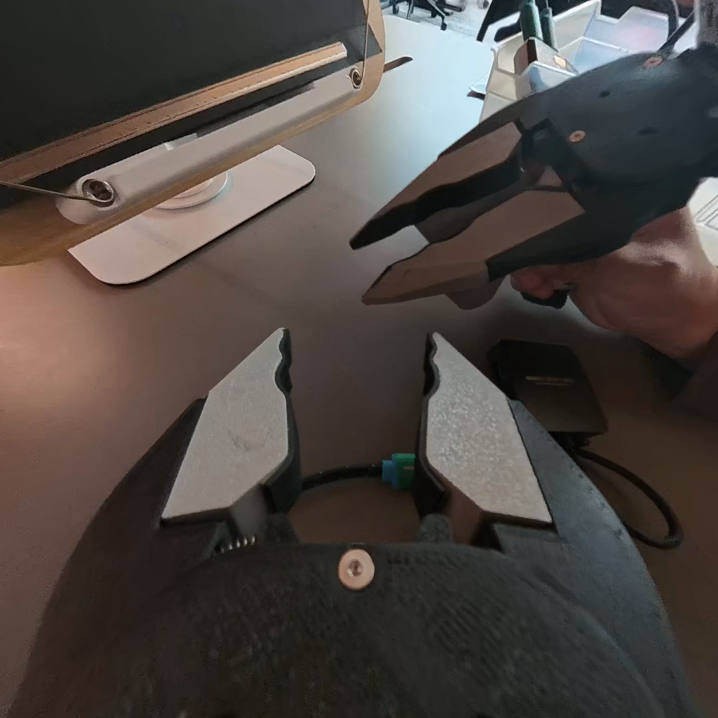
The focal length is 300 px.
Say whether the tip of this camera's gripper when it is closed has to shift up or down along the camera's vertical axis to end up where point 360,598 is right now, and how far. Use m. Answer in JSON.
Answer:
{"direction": "down", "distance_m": 0.052}

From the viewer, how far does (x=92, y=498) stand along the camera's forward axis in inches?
6.28

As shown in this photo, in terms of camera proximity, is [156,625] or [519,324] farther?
[519,324]

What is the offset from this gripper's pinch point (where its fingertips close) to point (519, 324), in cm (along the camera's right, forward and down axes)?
(12.2, 7.6, -1.1)

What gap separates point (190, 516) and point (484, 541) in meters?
0.061

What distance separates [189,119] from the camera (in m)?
0.159

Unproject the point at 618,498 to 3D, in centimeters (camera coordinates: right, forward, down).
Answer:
(14.6, 16.9, 7.8)

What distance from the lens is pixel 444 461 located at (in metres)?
0.072

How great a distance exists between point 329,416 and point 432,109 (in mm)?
437

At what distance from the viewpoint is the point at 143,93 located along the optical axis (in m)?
0.146

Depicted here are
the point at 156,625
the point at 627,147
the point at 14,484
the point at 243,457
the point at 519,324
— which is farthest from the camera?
the point at 519,324

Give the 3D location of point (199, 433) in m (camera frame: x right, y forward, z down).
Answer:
(-0.042, 0.079, 0.020)

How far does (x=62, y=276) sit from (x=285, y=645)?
0.309 meters

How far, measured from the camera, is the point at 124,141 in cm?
14.5

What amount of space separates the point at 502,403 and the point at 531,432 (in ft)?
0.039

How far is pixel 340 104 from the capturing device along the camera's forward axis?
223 mm

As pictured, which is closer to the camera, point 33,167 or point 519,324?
point 33,167

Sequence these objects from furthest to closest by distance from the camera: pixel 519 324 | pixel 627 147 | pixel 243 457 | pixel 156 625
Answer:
pixel 519 324
pixel 627 147
pixel 243 457
pixel 156 625

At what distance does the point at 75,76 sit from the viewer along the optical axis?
0.427 feet

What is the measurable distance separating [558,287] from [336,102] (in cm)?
19.9

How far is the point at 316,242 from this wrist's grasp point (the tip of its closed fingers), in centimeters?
14.6

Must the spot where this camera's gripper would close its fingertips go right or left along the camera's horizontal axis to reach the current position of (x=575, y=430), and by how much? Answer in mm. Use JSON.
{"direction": "right", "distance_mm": 122}

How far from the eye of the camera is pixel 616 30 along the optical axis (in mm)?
311

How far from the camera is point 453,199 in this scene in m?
0.165

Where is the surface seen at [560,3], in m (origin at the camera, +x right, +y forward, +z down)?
(0.883, 1.321, -1.557)

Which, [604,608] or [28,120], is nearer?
[604,608]

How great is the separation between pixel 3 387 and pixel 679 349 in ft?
1.405
